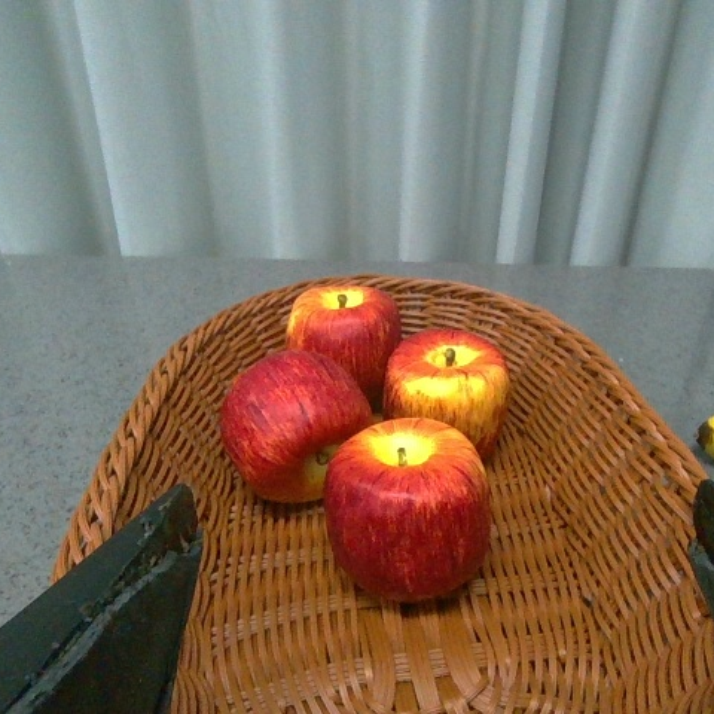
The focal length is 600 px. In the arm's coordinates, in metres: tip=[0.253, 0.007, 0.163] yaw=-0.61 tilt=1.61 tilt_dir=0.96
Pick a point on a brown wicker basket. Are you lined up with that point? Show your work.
Brown wicker basket: at (604, 374)
Spot straight below the gripper: below the picture
Error right in the picture: about 0.108 m
Error up in the picture: about 0.184 m
Picture right, in the arm's axes = (cos(yaw), sin(yaw)) = (cos(-0.61), sin(-0.61)) = (0.820, -0.573)
Picture up, in the arm's axes = (-sin(yaw), cos(yaw)) = (0.573, 0.820)
Move = error right * picture right + error up * picture up = 0.108 * (0.820, -0.573) + 0.184 * (0.573, 0.820) = (0.194, 0.089) m
Goal = tip + move = (0.253, 0.007) + (0.194, 0.089) = (0.447, 0.096) m
Distance to move = sqrt(0.194^2 + 0.089^2) = 0.213 m
Lined up (within 0.02 m)? 0.213 >= 0.02, so no
